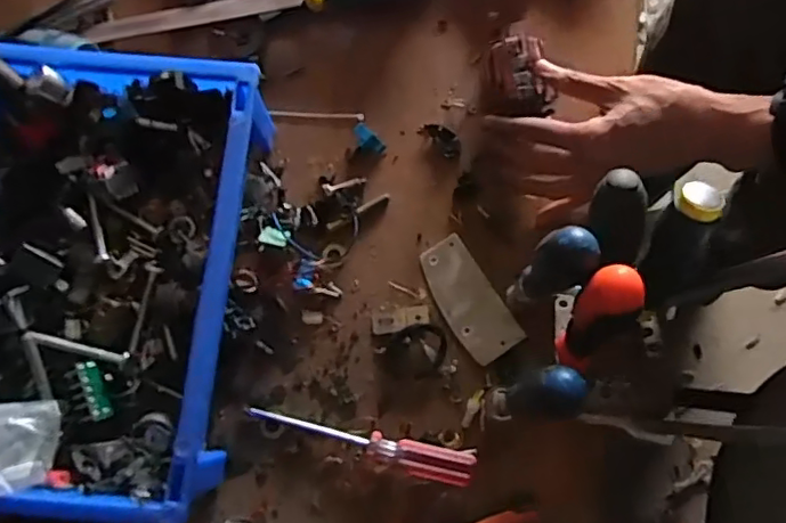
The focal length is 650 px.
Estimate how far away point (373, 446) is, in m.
0.470
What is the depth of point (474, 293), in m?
0.514
